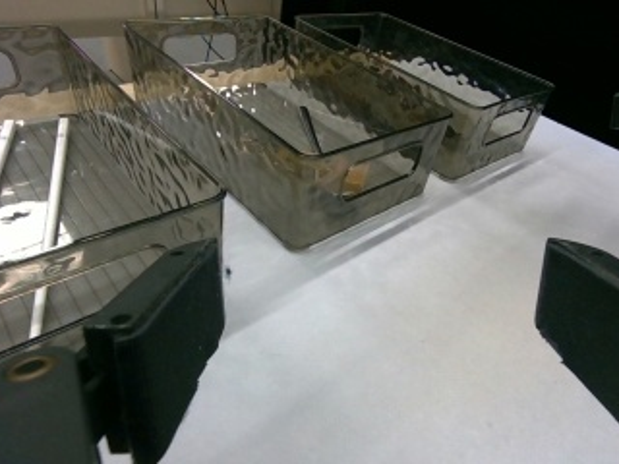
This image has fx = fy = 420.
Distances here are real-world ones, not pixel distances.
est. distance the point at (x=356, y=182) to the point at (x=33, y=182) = 23.7 cm
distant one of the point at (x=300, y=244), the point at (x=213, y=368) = the point at (x=300, y=244)
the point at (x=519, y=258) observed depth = 31.5 cm
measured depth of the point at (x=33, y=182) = 31.4 cm
